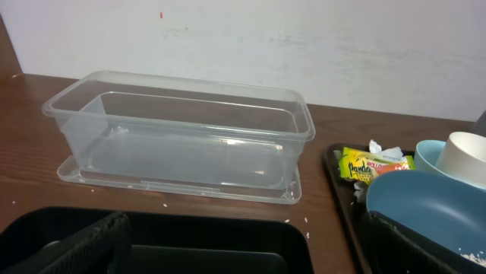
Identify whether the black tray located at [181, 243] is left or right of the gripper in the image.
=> left
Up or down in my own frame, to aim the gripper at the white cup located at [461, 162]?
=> down
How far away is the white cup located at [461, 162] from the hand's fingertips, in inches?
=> 14.3 in
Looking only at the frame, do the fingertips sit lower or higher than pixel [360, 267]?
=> higher
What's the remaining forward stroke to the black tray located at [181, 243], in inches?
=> 4.3 in
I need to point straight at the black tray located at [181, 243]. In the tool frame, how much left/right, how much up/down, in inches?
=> left by 2.6 in and down by 5.5 in
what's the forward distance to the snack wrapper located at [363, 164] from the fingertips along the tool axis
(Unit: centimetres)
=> 22.5 cm
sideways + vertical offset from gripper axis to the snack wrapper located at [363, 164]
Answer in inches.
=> right by 6.6 in and down by 4.5 in
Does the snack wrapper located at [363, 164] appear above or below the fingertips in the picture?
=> above
